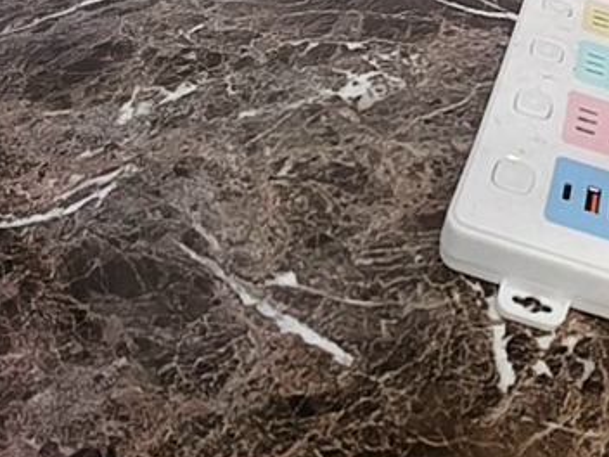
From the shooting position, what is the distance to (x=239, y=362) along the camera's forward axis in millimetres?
206

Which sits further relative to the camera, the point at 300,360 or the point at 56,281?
the point at 56,281

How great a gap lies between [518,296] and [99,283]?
16.1 centimetres

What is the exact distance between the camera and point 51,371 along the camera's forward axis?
0.680 ft

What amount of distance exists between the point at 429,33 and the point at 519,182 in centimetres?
13.7

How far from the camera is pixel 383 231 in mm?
235

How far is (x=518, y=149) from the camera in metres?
0.215

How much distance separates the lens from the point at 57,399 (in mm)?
201

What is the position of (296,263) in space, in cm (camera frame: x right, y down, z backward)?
(-0.3, 1.4, -22.9)

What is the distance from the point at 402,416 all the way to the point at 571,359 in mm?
65

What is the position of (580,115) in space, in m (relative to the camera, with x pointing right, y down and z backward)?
(0.114, -0.046, -0.225)

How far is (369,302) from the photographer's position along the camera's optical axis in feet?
0.711

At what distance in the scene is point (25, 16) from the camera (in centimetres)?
35.3

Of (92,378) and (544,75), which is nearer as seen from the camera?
(92,378)

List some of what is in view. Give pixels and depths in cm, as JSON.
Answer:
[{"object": "white power strip", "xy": [573, 102], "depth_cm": 22.9}]

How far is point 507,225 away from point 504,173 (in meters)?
0.024

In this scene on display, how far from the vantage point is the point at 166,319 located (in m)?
0.218

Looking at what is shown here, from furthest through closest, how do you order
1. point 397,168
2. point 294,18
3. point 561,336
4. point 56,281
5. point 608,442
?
point 294,18, point 397,168, point 56,281, point 561,336, point 608,442
